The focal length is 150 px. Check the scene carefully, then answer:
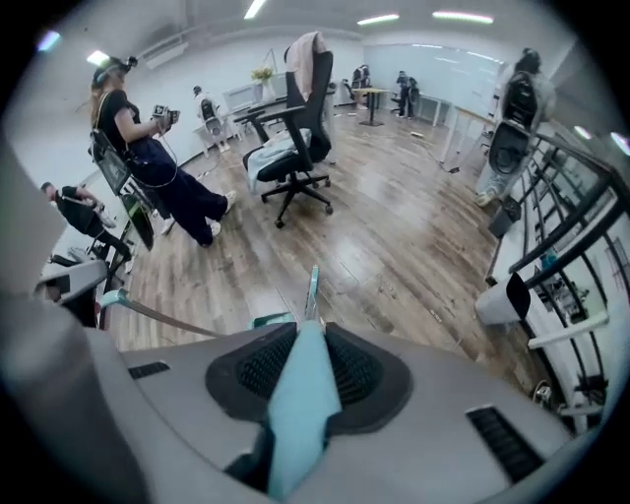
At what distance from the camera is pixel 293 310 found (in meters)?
0.770

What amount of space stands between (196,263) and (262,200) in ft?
2.653

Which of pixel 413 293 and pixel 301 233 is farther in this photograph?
pixel 301 233

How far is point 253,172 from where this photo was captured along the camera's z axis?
79.3 centimetres

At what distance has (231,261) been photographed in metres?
1.013

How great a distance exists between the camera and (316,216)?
1132 mm

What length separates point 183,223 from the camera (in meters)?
0.939

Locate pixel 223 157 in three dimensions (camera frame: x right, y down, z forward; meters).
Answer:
(-1.837, -1.917, 2.493)

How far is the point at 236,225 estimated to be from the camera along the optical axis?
1.220 metres

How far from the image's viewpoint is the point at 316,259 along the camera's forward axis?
926mm

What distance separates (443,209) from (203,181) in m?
3.184

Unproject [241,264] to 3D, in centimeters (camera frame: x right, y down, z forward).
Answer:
(-50.5, 10.1, 98.8)

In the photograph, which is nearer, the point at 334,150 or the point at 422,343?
the point at 422,343

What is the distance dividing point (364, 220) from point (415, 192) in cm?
65.3

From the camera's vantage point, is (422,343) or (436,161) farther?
(436,161)

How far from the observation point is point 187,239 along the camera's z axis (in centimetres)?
124.8

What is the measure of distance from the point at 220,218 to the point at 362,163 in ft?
5.315
